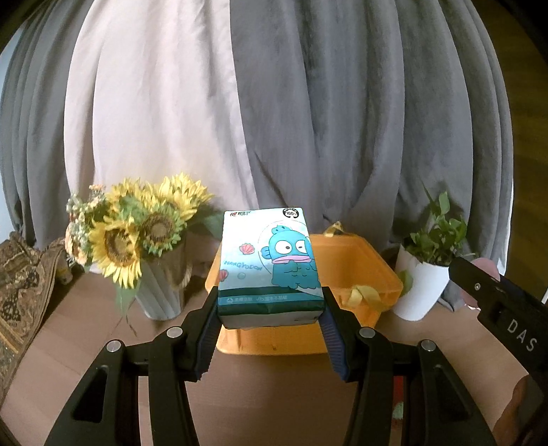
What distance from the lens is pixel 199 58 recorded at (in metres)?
0.307

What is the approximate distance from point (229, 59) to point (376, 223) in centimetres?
48.3

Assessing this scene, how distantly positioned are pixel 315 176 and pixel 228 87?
0.271m

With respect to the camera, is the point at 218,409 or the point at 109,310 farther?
the point at 109,310

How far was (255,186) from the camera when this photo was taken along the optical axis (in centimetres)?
50.6

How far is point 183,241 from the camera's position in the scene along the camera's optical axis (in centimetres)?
35.0

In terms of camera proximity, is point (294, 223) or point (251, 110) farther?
point (251, 110)

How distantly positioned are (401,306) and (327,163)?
340 millimetres

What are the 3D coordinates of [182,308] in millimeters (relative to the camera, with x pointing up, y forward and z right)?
(-175, 397, -189)

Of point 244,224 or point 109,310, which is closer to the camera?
point 244,224

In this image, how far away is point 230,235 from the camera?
4.74 inches

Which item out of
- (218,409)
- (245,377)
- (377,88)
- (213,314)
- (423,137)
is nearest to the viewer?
(213,314)

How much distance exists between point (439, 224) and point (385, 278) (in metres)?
0.160

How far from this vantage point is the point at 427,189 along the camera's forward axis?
1.305ft

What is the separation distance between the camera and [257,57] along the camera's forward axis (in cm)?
34.1

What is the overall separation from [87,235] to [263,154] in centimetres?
36.2

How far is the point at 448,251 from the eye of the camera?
1.129 feet

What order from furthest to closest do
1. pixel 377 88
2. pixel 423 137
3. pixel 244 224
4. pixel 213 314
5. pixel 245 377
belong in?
1. pixel 423 137
2. pixel 377 88
3. pixel 245 377
4. pixel 244 224
5. pixel 213 314

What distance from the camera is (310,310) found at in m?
0.093

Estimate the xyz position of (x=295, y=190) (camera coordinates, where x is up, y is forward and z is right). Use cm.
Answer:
(6.6, 43.2, 4.3)

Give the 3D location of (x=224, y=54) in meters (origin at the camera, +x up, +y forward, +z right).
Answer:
(0.373, 0.364, -0.107)

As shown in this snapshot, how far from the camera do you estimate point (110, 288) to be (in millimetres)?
425

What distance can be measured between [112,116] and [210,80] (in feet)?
0.737
